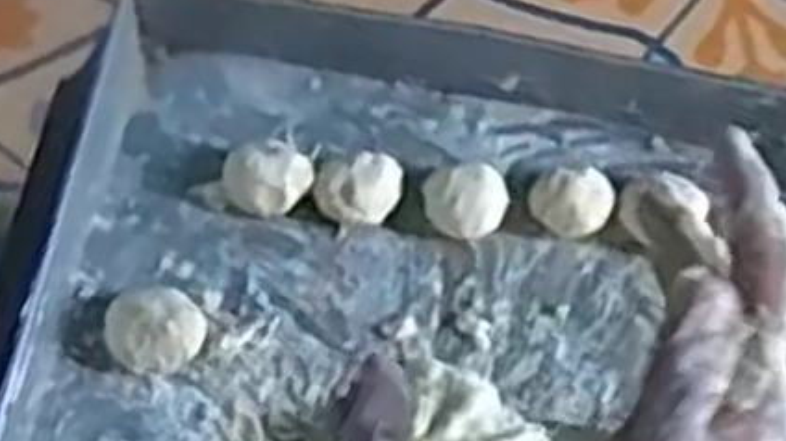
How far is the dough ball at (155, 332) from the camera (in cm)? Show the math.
Opposite edges: (100, 332), (210, 332)
True size ~ 5.6 cm
Apparent size = 210 - 100 = 110 px
Focal length ~ 1400 px
Distance from the camera = focal length * true size / apparent size = 1400 * 5.6 / 110 = 71.3 cm
